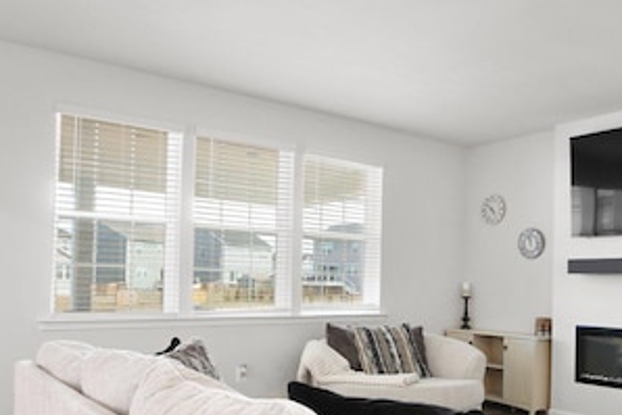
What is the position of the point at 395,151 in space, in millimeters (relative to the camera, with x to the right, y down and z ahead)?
(807, -508, 5782)

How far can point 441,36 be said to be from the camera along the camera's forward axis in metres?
3.62

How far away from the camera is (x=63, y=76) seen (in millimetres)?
4291

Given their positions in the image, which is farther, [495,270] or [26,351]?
[495,270]

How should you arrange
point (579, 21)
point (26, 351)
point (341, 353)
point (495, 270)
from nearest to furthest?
point (579, 21), point (26, 351), point (341, 353), point (495, 270)

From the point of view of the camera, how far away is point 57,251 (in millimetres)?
4216

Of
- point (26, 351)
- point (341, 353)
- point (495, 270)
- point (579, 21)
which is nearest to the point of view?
point (579, 21)

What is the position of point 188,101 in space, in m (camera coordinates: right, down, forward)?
(-0.85, -0.75, 4.72)

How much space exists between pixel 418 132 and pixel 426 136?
17cm

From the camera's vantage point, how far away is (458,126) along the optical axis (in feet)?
18.2

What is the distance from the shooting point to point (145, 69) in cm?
452

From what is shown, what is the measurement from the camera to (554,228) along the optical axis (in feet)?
17.4

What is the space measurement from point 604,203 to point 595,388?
4.99 ft

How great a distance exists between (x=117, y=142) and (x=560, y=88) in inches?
123

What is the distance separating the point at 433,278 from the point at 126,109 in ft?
10.3

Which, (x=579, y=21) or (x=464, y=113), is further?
(x=464, y=113)

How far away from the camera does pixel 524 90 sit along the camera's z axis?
4.48 metres

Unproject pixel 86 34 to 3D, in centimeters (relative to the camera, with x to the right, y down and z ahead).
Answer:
(-128, -99, 394)

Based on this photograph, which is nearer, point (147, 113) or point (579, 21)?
point (579, 21)

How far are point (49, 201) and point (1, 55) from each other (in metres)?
0.90

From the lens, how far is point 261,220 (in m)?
5.01

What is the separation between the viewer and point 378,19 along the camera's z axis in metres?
3.45

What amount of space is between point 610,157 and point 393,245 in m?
2.00
